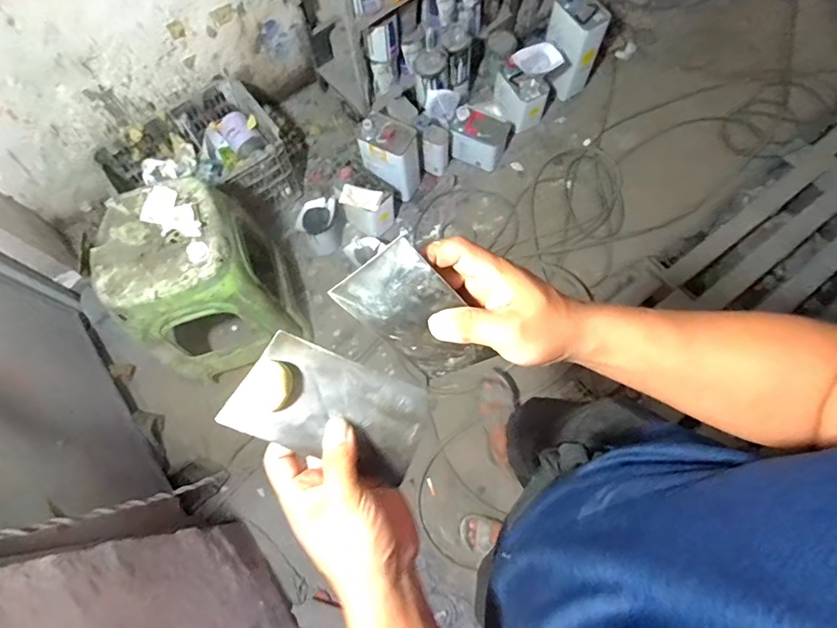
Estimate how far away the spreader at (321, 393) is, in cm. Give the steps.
Edge pixels: (246, 375), (418, 444)
Actual span ≈ 13.2 cm
Span in the image = √((418 - 246)² + (444 - 375)²) = 185 px
Focal length ≈ 490 px
Distance from the camera = focal length · actual span / span in the image = 490 · 13.2 / 185 = 35.0 cm
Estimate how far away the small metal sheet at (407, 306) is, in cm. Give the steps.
Edge pixels: (366, 262), (462, 368)
Actual span ≈ 10.3 cm
Span in the image = √((462 - 366)² + (368 - 262)²) = 143 px
Distance from the camera = focal length · actual span / span in the image = 490 · 10.3 / 143 = 35.3 cm
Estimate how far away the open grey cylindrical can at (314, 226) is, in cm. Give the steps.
Edge pixels: (321, 196), (321, 255)
Actual span ≈ 18.4 cm
Span in the image = 255 - 196 = 59 px
Distance from the camera = focal length · actual span / span in the image = 490 · 18.4 / 59 = 152.8 cm
